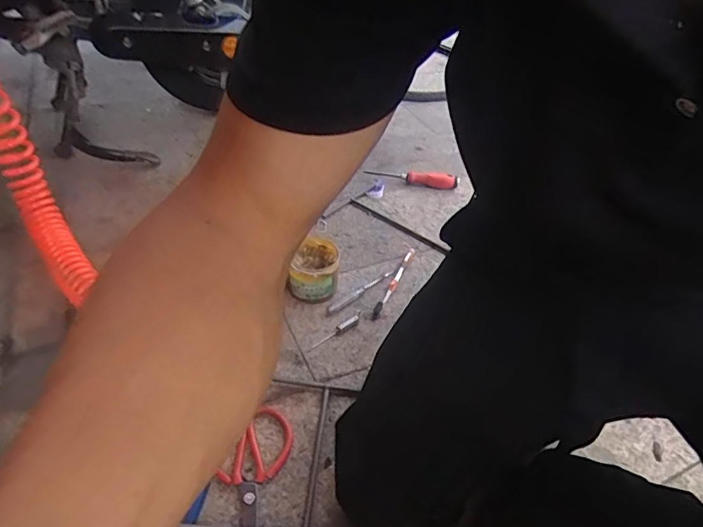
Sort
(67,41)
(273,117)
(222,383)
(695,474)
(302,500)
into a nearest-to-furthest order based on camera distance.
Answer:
(222,383), (273,117), (302,500), (695,474), (67,41)

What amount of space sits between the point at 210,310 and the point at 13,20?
1202mm

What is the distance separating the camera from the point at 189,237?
23.6 cm

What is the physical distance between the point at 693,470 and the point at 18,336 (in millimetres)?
927

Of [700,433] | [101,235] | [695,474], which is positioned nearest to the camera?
[700,433]

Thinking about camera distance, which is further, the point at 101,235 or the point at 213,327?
the point at 101,235

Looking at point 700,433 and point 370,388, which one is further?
point 370,388

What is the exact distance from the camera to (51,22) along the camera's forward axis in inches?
36.88

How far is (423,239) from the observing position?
0.962 metres

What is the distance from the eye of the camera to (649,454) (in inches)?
25.56

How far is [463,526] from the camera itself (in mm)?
523

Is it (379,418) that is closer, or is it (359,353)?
(379,418)

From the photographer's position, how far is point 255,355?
227mm

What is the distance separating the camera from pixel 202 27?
1056mm

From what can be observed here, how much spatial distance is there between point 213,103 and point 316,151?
102.2 cm

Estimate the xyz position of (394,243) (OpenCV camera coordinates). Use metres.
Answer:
(0.080, -0.037, 0.927)

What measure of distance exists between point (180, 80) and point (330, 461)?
3.130 feet

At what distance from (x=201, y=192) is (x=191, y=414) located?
113 millimetres

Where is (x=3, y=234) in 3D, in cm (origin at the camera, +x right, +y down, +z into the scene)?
(-57.1, -4.7, 81.3)

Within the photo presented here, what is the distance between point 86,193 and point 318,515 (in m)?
0.744

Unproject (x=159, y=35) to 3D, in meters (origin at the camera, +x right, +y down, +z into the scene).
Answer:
(-0.424, -0.503, 1.093)

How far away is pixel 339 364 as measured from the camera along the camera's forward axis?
720mm

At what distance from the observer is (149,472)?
0.553 feet
